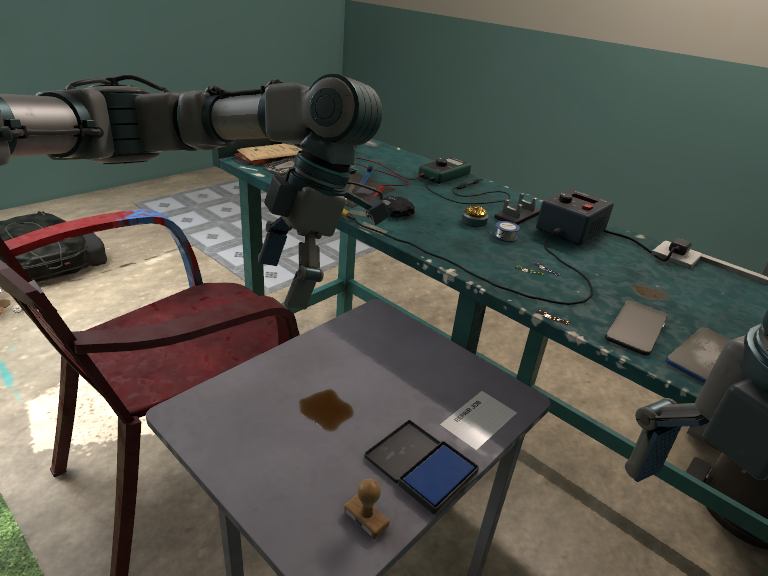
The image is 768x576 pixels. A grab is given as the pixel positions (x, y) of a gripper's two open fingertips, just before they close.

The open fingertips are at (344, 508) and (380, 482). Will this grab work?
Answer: Yes

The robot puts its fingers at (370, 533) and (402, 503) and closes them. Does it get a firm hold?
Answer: No

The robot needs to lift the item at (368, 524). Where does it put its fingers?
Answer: [[345, 498], [386, 491]]

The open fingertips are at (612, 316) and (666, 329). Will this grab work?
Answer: Yes

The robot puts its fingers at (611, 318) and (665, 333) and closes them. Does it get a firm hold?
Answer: Yes

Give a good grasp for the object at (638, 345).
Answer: [[610, 317], [664, 338]]

